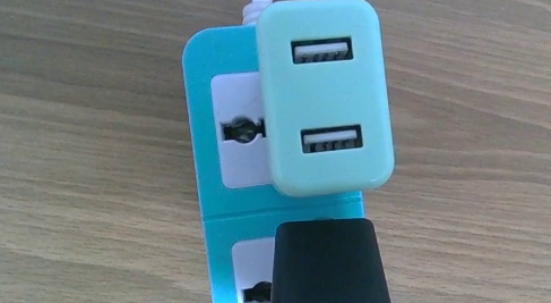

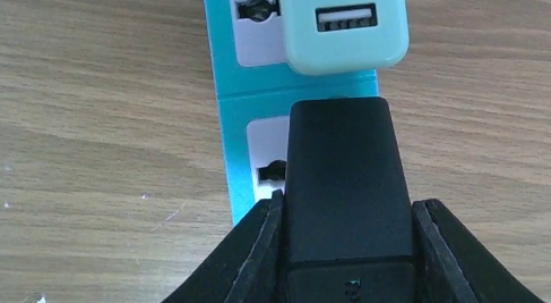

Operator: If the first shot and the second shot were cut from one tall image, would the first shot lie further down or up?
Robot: up
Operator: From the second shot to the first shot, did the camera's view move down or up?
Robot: up
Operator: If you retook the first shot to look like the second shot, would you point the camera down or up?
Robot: down
